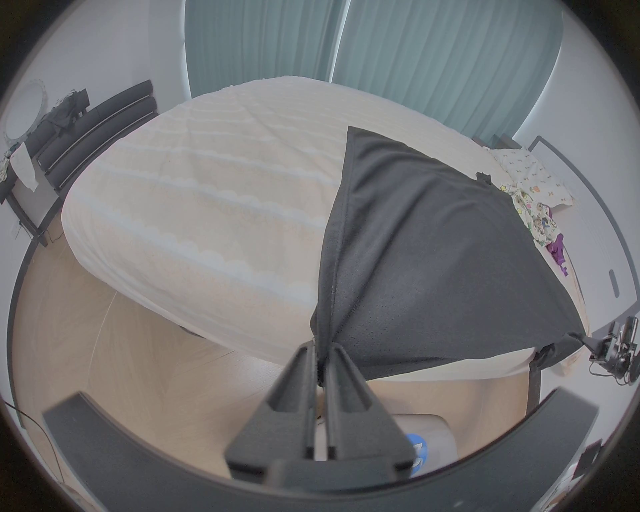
- please estimate depth for pixel x=268, y=129
- 28.4 centimeters
- How far from the camera would you say pixel x=371, y=281 is?
- 14.8 centimeters
- Distance of pixel x=276, y=130 from the lens?
- 28.6 centimeters
- Estimate the true distance between pixel x=276, y=130 and pixel x=268, y=129.
- 1.6 centimeters
- distance camera pixel x=212, y=239
- 14.8 centimeters
- What's the z-distance of pixel x=473, y=204 from the camera?
- 28.3 centimeters
